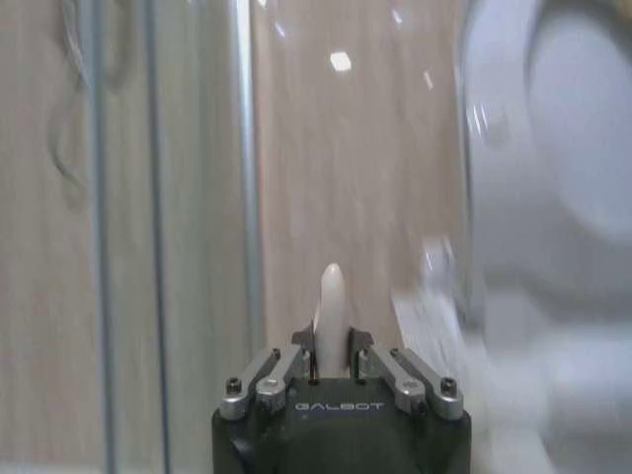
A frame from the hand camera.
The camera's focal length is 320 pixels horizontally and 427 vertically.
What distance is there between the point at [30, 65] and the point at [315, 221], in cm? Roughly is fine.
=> 84 centimeters
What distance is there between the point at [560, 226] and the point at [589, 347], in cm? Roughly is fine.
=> 12 centimeters
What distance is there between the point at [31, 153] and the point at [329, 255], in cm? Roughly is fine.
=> 83 centimeters
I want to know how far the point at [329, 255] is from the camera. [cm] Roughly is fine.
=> Looks like 76 centimeters.
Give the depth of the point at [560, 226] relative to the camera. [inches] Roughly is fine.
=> Approximately 16 inches.
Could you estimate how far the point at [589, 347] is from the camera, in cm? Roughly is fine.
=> Its depth is about 42 centimeters.
